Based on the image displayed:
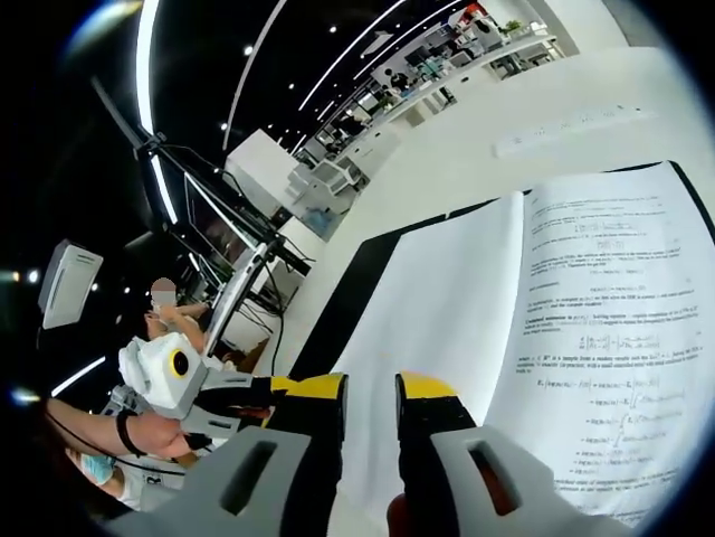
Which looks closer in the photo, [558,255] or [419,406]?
[419,406]

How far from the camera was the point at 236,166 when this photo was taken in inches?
142.94

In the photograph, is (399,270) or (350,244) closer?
(399,270)

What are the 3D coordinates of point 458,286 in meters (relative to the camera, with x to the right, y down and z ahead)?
(0.078, 0.011, 0.189)

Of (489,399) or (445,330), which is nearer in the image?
(489,399)

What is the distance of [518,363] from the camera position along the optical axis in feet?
0.358

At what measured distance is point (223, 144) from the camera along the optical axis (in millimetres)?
3345

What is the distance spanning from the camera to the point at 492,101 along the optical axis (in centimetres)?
43.8

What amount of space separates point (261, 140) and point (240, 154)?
1.905ft

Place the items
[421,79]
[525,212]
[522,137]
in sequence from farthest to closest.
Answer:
[421,79]
[522,137]
[525,212]

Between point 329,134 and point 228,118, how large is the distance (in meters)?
2.319

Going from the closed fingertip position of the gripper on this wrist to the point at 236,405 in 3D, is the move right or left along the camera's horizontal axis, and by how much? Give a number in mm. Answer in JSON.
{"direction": "left", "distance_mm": 147}

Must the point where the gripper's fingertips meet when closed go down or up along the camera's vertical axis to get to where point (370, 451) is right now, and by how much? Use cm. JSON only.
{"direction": "down", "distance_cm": 7.4}

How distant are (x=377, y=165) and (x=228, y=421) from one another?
277.7cm

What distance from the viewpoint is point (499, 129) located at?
31.6 cm

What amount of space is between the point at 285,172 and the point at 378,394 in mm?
4618

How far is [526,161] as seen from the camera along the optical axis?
21.8cm

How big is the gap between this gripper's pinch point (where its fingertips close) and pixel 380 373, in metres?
0.075

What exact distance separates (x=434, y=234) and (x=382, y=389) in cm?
18.5

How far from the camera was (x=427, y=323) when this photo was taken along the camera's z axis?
193mm

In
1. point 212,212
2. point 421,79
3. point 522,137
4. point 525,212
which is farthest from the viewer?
point 421,79

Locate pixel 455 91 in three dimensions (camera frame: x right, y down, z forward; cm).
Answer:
(78.5, -161.4, 151.9)

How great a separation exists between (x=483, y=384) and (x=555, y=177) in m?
0.214

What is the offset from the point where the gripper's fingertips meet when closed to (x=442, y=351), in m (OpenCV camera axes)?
(0.052, -0.005, 0.034)

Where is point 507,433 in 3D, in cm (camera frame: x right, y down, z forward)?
(7.5, 8.5, 8.7)

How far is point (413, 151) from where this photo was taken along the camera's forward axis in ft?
1.958

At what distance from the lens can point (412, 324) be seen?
20.5 centimetres
